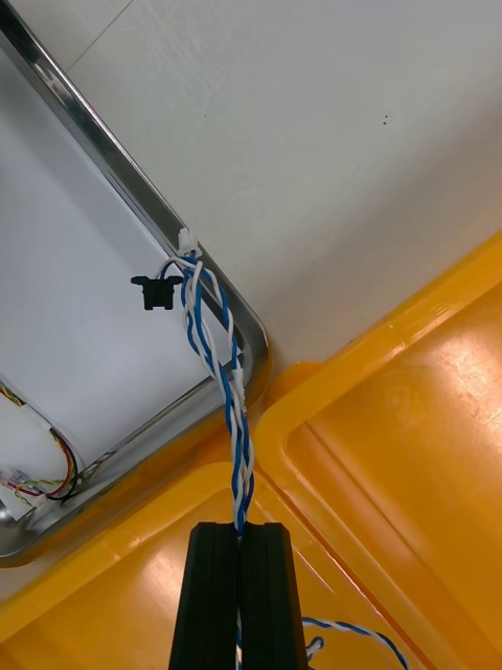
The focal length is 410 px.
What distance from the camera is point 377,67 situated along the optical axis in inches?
8.85

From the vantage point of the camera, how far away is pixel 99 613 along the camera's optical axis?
315mm

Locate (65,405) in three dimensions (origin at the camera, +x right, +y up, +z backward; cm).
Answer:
(-12.0, -4.8, -27.9)

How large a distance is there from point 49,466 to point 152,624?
14.8cm

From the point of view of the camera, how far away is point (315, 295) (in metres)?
0.255

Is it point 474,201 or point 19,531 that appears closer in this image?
point 474,201

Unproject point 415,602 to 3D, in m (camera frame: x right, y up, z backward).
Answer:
(0.095, -0.147, -0.223)

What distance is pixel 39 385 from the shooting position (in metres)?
0.277

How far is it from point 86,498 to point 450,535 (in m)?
0.247

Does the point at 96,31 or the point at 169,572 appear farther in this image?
the point at 169,572

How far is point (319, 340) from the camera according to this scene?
0.261 m

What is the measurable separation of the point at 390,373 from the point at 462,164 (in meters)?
0.128

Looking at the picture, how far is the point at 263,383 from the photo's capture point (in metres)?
0.239

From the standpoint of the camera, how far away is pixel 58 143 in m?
0.242

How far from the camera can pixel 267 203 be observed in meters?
0.245

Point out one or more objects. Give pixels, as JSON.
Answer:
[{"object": "blue-white cable", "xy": [213, 345]}, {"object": "black connector", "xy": [155, 294]}]

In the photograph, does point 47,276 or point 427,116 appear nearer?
point 427,116

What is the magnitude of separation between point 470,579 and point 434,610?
0.053 metres
